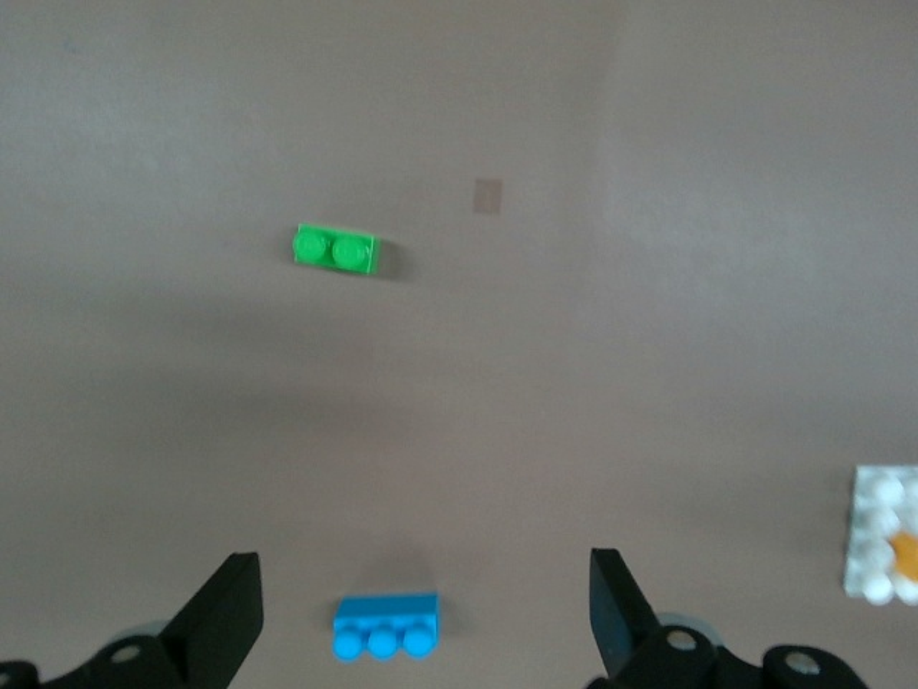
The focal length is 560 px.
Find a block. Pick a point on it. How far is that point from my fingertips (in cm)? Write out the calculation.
Where the fingertips would meet: at (428, 561), depth ≈ 16.4 cm
Block: at (380, 625), depth ≈ 50.6 cm
Forward = object depth - fingertip depth = 50.6 - 16.4 = 34.2 cm
Right of the fingertips ≈ -6.5 cm
Down from the fingertips ≈ 18.9 cm
Total distance = √(forward² + right² + down²) = √(34.2² + (-6.5)² + 18.9²) = 39.6 cm
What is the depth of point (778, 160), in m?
0.476
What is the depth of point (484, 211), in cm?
48.4
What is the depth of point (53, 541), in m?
0.531
